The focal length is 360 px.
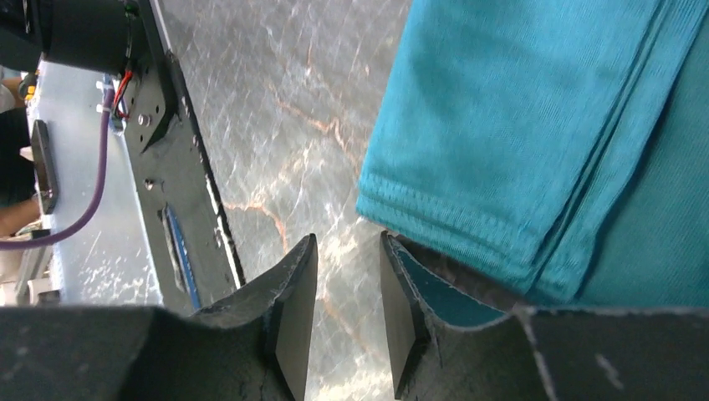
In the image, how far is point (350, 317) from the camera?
0.557 feet

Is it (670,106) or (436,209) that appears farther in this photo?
(436,209)

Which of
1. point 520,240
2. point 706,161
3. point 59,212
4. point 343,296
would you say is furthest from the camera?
point 59,212

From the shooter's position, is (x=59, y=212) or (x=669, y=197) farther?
(x=59, y=212)

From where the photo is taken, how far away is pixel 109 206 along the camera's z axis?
15.64 inches

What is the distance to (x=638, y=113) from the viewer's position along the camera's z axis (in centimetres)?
9.3

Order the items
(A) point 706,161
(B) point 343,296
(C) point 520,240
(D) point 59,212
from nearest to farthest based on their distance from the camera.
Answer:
(A) point 706,161 → (C) point 520,240 → (B) point 343,296 → (D) point 59,212

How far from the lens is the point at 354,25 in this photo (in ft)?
0.533

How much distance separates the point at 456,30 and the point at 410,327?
0.325 ft

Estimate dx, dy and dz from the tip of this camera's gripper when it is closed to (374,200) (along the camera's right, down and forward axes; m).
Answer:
(0.010, -0.017, -0.005)

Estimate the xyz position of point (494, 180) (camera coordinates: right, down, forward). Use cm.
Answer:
(4.6, -0.7, 11.7)

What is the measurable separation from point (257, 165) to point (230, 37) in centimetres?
8.9

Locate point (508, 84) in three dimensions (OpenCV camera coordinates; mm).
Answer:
(50, -37, 115)

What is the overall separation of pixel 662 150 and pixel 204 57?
0.261m

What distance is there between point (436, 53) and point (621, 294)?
0.306ft

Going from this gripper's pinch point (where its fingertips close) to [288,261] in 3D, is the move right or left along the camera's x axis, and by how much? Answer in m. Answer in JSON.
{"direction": "left", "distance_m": 0.018}

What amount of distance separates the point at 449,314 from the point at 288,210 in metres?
0.138

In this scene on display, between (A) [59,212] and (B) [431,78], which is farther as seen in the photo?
(A) [59,212]

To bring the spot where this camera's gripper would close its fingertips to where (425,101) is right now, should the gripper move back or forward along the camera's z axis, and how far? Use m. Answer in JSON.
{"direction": "back", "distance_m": 0.019}

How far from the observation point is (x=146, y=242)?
326 millimetres

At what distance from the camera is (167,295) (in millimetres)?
297

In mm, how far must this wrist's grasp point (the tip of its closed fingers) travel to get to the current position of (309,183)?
49

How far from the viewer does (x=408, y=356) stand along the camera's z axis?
8.4cm

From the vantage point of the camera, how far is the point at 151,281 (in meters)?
0.320

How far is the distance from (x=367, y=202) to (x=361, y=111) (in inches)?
1.71

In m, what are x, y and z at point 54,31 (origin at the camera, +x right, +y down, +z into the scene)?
(-0.219, -0.125, 0.263)

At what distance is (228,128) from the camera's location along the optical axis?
0.773ft
